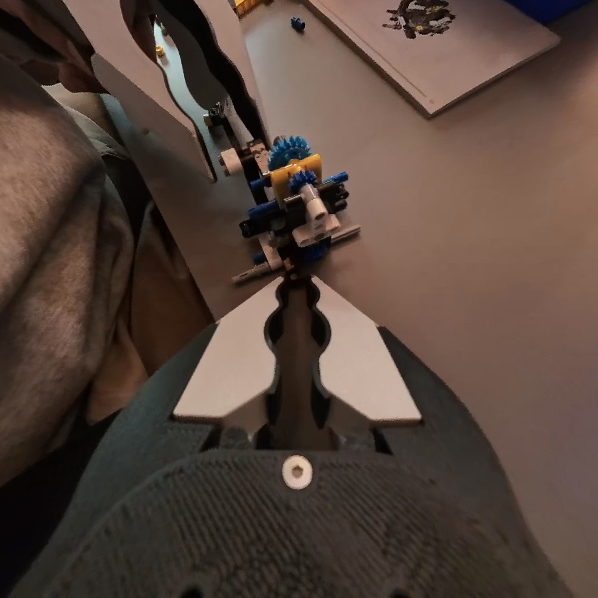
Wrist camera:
1. Estimate how far from the lens the table located at (453, 291) is. Give it in cm.
14.9
2. Which of the lego assembly located at (296, 207) and the spot at (402, 181) is at the greater distance from the camera?
spot at (402, 181)
3. Find the distance between the spot at (37, 362) and the camera. Give it in cm.
13.6
4. Could you estimate how far the spot at (376, 213) is from the camera, in cm?
16.7
